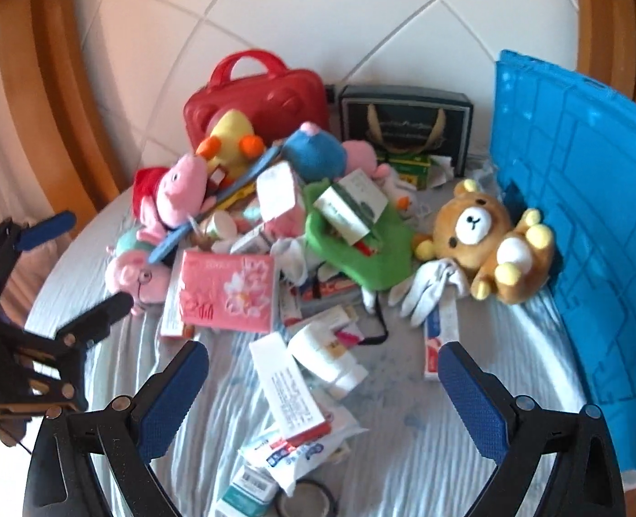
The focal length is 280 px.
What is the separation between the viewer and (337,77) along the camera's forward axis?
1.986 ft

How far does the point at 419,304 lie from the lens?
317mm

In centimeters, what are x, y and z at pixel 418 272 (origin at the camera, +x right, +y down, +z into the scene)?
(12.7, 1.8, 34.0)

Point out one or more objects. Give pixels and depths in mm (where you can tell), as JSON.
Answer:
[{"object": "green pouch", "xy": [360, 247], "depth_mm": 358}, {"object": "blue crate", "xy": [602, 223]}, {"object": "pink tissue pack", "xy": [226, 292], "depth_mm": 291}, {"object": "pink pig plush", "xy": [178, 191], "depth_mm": 361}, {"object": "black ring", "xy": [306, 505]}, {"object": "brown bear plush", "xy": [487, 237], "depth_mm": 293}]

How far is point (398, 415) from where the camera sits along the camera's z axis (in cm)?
24.7

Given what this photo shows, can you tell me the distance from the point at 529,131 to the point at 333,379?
1.268 feet

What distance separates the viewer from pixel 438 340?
28.0 cm

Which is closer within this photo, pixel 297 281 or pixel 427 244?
pixel 297 281

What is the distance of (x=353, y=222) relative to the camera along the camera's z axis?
341mm

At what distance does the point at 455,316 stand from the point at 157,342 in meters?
0.383

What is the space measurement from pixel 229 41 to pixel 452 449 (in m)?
0.894

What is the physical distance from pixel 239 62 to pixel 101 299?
2.107ft

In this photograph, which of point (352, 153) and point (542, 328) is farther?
point (352, 153)

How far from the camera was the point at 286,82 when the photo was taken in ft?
1.430

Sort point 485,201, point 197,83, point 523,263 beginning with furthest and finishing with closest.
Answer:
point 197,83 → point 485,201 → point 523,263

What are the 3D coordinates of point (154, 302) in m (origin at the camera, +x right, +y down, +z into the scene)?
(-0.245, 0.065, 0.367)

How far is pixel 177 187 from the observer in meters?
0.362

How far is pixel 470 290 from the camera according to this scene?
30.4cm
